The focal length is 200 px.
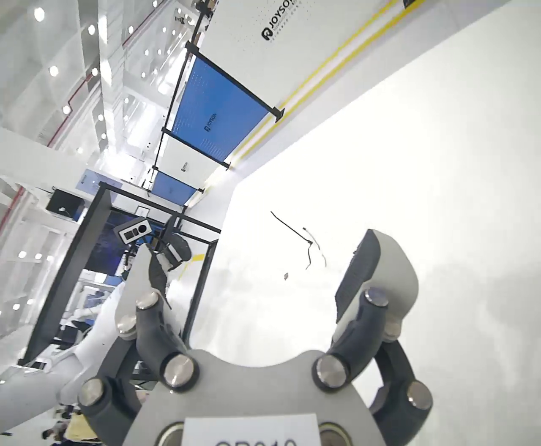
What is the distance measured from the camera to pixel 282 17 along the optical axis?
1.309 m

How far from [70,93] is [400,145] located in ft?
17.231

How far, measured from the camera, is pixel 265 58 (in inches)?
61.25

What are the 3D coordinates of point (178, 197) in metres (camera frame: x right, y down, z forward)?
(-1.566, -0.406, 3.735)

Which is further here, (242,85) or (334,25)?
(242,85)

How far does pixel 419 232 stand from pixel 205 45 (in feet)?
6.626

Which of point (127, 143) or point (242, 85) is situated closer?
point (242, 85)

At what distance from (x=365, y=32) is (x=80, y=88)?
481.5 cm

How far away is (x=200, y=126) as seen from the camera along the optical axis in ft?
7.513

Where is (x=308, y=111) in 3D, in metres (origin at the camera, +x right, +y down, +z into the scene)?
(0.382, -0.939, 1.730)

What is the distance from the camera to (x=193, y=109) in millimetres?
2097

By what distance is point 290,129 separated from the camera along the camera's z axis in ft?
6.085

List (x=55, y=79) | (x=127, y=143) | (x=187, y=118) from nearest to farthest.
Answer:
(x=187, y=118) < (x=55, y=79) < (x=127, y=143)

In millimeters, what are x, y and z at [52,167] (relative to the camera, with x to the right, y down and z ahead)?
(-3106, -797, 2847)

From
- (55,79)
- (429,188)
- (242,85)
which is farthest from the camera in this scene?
(55,79)

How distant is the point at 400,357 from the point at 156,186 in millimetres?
4014

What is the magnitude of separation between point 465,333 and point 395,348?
145 millimetres

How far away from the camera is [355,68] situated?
140.6 cm

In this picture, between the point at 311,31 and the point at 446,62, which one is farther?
the point at 311,31

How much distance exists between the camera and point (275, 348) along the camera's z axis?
1.059ft

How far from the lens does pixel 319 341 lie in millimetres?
266

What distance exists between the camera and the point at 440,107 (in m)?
0.249

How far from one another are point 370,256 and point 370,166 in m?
0.271
